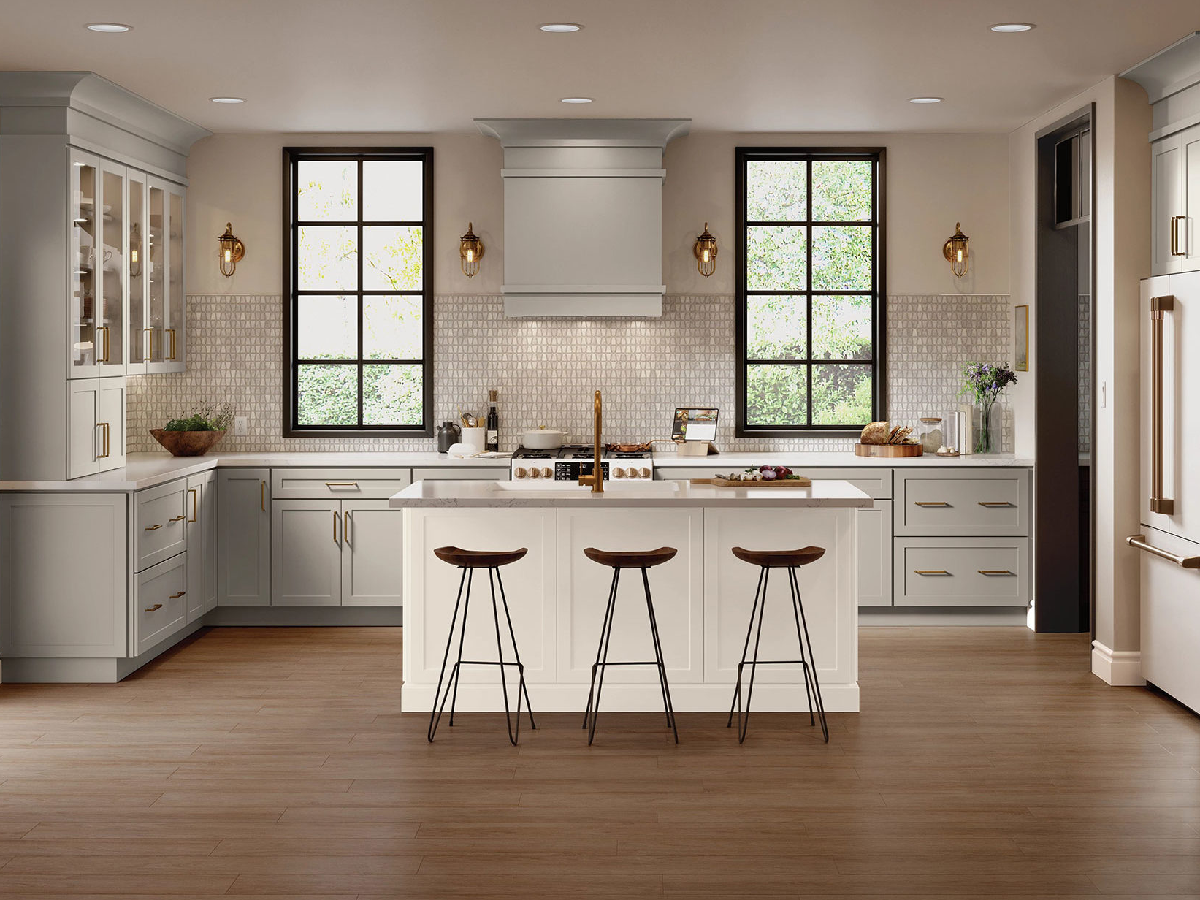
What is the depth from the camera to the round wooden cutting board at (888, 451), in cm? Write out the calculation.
Opposite edges: (854, 450), (923, 450)
Real size across the line of sight ≈ 38.8 cm
Size in the image = 923 - 854 = 69 px
Focal length ≈ 1210 px
Depth = focal length × real size / size in the image = 1210 × 38.8 / 69 = 680.4 cm
